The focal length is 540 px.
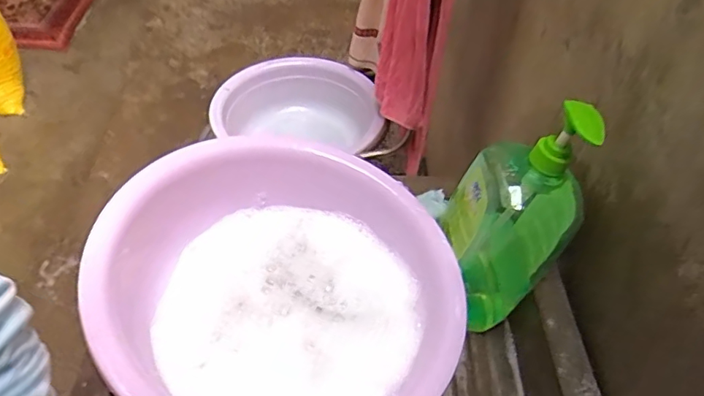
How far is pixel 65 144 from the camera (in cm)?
189.7

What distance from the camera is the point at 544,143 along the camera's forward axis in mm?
495

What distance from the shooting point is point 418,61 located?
0.84 metres

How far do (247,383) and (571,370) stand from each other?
1.037 ft

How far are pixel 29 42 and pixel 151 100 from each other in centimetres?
74.6

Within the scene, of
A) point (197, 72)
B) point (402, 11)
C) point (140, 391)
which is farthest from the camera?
point (197, 72)

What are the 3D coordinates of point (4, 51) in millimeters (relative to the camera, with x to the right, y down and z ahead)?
(-1257, -529, 1936)

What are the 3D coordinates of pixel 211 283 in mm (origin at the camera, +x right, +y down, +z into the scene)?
(-152, 92, 578)

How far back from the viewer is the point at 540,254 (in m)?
0.57

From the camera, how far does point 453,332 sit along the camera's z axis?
20.54 inches

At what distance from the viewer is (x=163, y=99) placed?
7.111 feet

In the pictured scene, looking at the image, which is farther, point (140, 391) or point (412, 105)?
point (412, 105)

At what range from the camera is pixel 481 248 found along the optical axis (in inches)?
25.34

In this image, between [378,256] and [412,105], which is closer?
[378,256]

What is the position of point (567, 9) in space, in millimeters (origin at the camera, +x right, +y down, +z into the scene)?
(255, -224, 635)

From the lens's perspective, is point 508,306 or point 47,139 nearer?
point 508,306

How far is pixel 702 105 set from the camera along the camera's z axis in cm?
39.0

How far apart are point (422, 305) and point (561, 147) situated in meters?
0.21

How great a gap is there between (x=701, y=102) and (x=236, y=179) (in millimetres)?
450

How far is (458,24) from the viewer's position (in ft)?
2.99

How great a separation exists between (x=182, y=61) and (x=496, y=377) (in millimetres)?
2160

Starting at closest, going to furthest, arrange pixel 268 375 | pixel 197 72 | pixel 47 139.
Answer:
pixel 268 375 < pixel 47 139 < pixel 197 72

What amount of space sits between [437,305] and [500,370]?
14.1 cm
